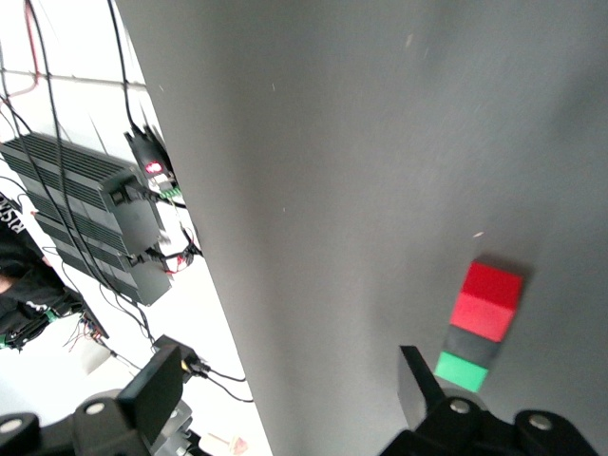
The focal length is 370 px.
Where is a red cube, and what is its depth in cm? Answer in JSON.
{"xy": [486, 303], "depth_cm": 24.5}
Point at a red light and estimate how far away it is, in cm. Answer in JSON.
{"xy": [153, 166], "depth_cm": 40.5}
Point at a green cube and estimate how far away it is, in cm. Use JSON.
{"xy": [459, 370], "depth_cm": 28.9}
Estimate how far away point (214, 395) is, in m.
0.817
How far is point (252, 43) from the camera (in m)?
0.265
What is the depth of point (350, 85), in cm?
24.4
